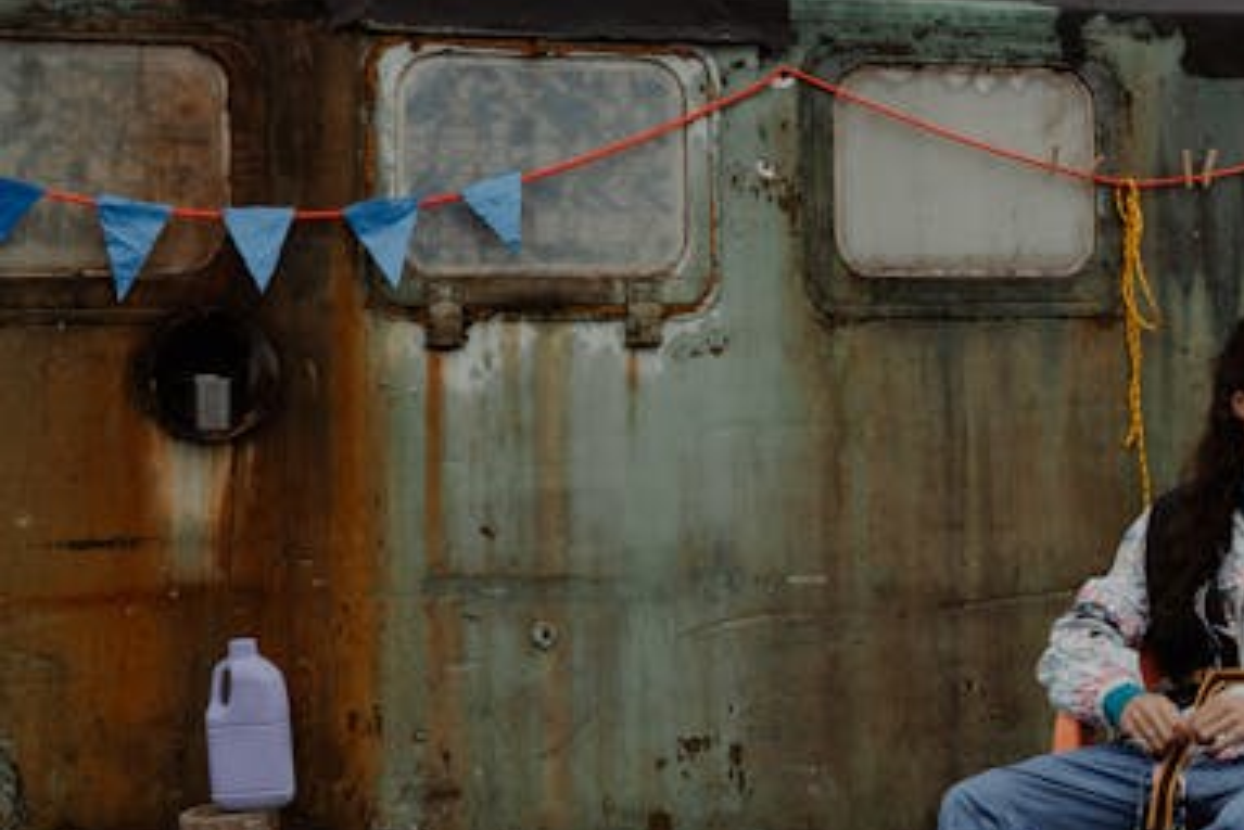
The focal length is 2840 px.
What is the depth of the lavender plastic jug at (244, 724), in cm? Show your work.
Opposite edges: (243, 637), (254, 812)
Actual size ≈ 34.2 cm
Apparent size = √((254 − 243)² + (812 − 637)²) = 175 px
Distance = focal length × actual size ÷ apparent size = 2840 × 34.2 ÷ 175 = 555.0 cm
